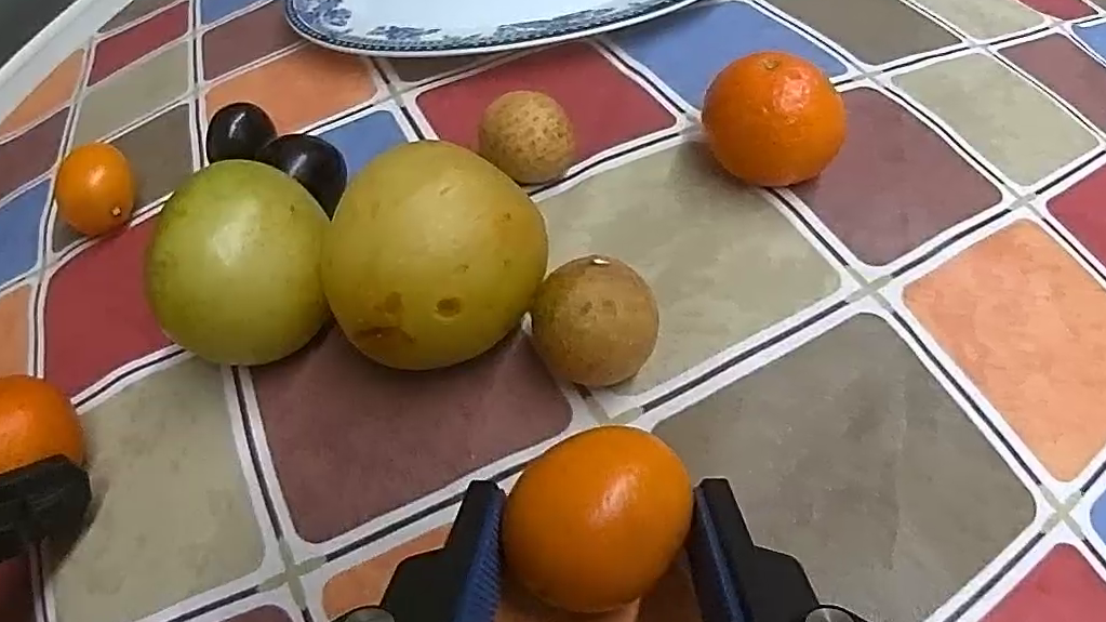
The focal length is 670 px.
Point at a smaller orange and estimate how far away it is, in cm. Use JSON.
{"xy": [599, 517], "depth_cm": 10.1}
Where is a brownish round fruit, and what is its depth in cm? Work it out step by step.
Location: (596, 322)
Edge pixels: (595, 255), (595, 389)
Span in the image = 389 - 255 = 134 px
True span ≈ 2.8 cm
Distance from the camera = focal length × true span / span in the image = 670 × 2.8 / 134 = 14.0 cm
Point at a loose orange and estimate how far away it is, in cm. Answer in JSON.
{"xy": [774, 119], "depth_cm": 16.1}
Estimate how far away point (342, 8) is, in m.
0.254
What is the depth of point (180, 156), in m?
0.214
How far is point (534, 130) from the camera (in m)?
0.173
